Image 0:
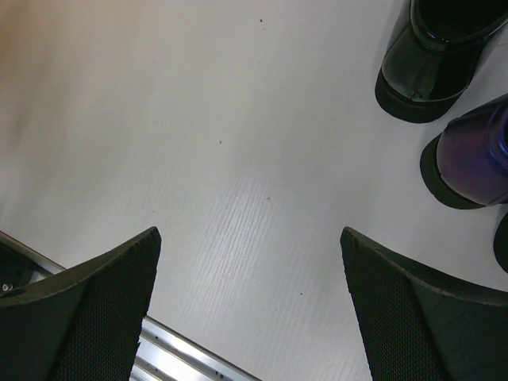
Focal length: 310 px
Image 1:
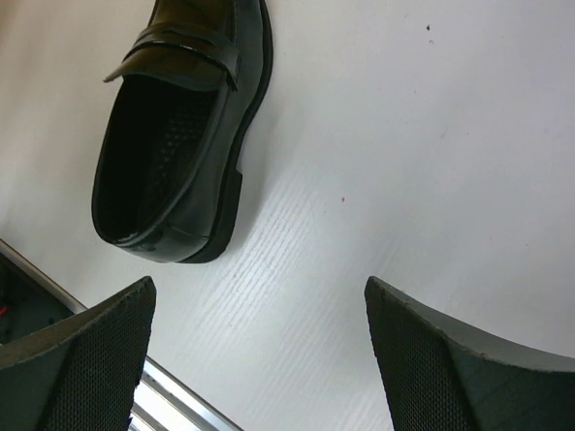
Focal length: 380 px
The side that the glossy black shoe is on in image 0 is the right.
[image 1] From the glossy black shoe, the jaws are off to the right as seen in the photo.
